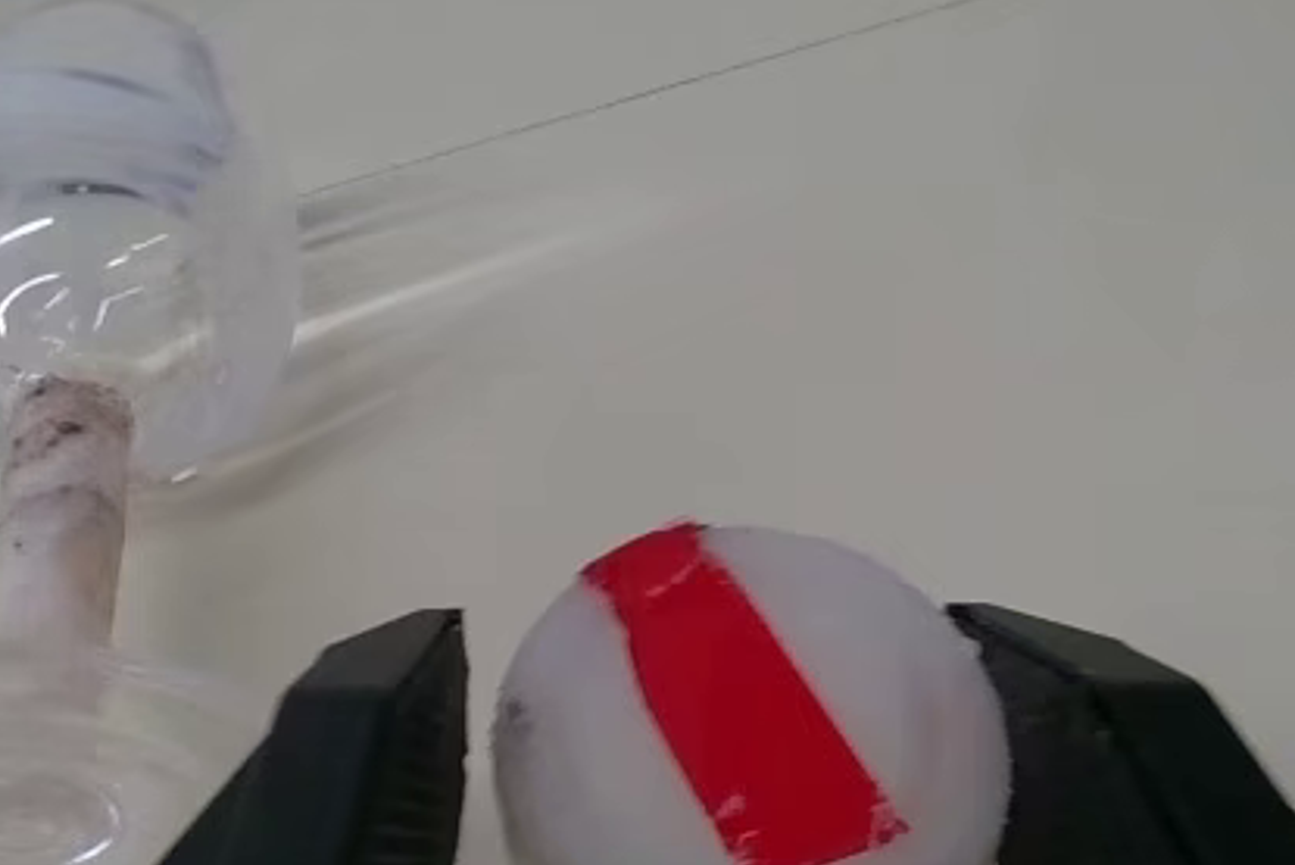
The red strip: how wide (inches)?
0.4 inches
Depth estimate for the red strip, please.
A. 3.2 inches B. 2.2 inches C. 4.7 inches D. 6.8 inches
A. 3.2 inches
